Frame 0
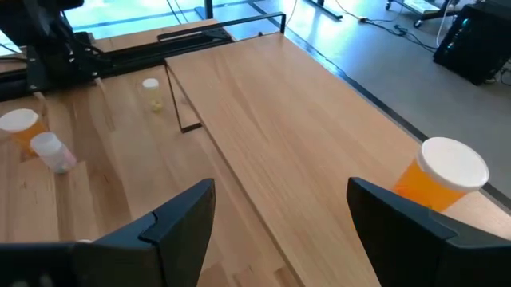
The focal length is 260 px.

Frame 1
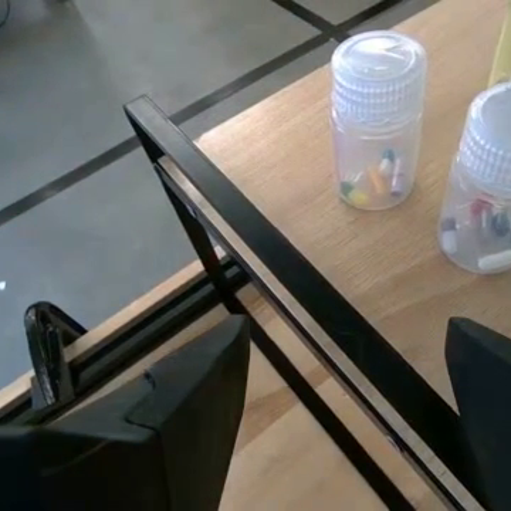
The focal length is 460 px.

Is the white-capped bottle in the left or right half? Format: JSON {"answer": "right"}
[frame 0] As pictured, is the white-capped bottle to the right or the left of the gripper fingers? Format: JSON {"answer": "left"}
